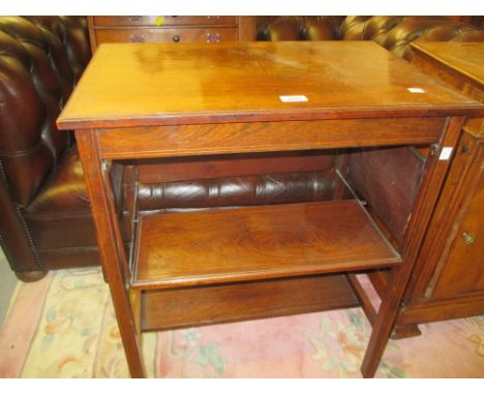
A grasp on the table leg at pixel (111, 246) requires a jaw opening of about 4 cm.
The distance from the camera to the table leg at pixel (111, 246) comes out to 89 cm.
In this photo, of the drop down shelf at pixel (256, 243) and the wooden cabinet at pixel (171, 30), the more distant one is the wooden cabinet.
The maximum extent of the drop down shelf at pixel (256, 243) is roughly 51 cm.
